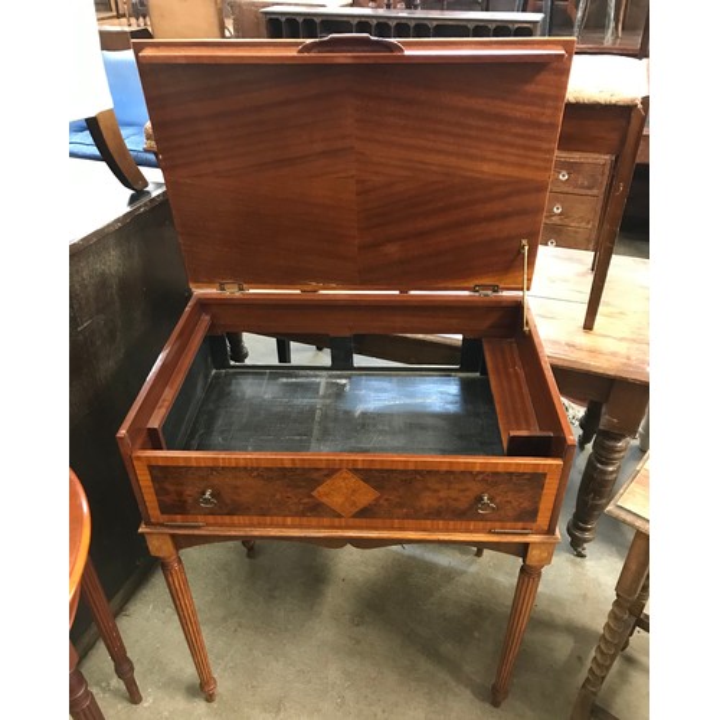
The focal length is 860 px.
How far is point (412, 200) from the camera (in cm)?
157.7
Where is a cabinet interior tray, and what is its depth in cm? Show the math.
Location: (339, 411)
Endpoints: (174, 411), (494, 414)
Apparent span = sqrt((494 - 174)**2 + (414 - 411)**2) = 320 px
Physical span ~ 62.2 cm
Distance = focal length * physical span / apparent span = 860 * 62.2 / 320 = 167.2 cm
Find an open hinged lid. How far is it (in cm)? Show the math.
Location: (354, 157)
Endpoints: (160, 153), (553, 157)
Apparent span = sqrt((553 - 160)**2 + (157 - 153)**2) = 393 px
Physical span ~ 69.9 cm
Distance = focal length * physical span / apparent span = 860 * 69.9 / 393 = 153.0 cm
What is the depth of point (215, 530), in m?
1.462
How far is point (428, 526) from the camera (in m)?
1.432
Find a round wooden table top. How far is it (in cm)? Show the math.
Location: (78, 539)
Endpoints: (71, 627), (77, 475)
Apparent span = sqrt((77 - 71)**2 + (627 - 475)**2) = 152 px
Physical span ~ 21.7 cm
Distance = focal length * physical span / apparent span = 860 * 21.7 / 152 = 122.8 cm
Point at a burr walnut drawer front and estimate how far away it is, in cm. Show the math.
Location: (349, 496)
Endpoints: (144, 493), (553, 496)
Apparent span = sqrt((553 - 144)**2 + (496 - 493)**2) = 409 px
Physical span ~ 66.2 cm
Distance = focal length * physical span / apparent span = 860 * 66.2 / 409 = 139.2 cm
